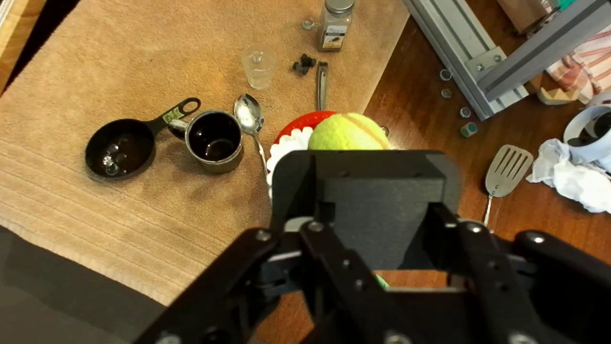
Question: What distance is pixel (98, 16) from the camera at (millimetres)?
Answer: ~564 mm

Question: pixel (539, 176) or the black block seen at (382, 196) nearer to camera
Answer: the black block seen at (382, 196)

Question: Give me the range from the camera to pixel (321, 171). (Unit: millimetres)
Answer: ~148 mm

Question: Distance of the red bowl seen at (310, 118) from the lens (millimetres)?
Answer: ~458 mm

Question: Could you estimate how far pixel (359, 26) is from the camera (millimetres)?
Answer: ~623 mm

